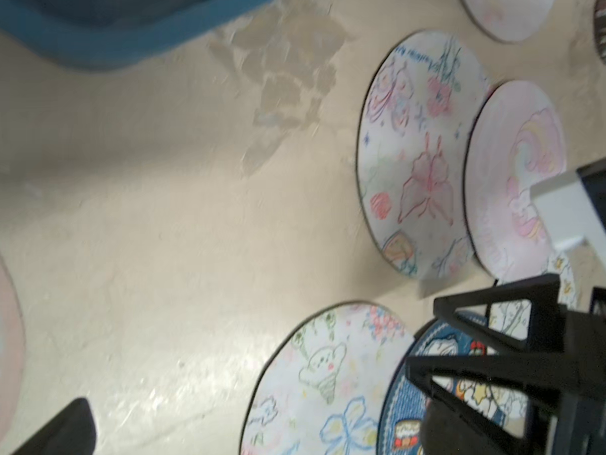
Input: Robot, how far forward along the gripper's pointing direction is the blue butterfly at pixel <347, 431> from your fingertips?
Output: 9.7 cm
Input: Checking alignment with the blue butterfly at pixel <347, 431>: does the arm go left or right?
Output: Right
